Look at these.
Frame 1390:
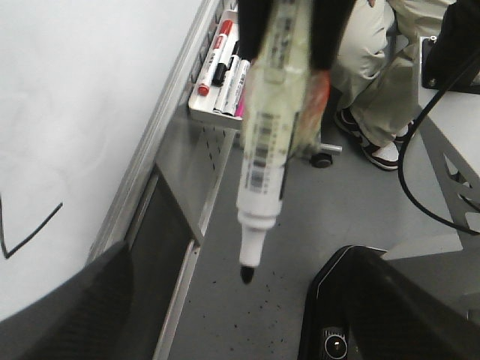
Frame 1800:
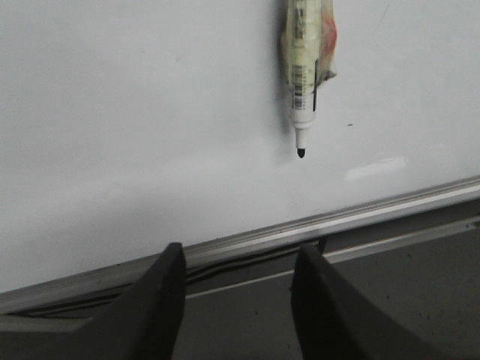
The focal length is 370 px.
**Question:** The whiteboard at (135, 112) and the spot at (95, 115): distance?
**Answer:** 2.2 centimetres

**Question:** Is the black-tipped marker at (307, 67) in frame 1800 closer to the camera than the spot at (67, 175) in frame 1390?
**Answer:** Yep

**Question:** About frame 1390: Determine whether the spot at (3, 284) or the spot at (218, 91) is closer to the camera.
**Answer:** The spot at (3, 284)

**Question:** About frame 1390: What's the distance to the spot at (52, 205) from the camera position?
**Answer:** 25.4 centimetres

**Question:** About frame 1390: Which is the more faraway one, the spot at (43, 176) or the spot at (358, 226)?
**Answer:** The spot at (358, 226)

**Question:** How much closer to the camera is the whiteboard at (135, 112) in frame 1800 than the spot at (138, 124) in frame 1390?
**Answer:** 10.8 centimetres

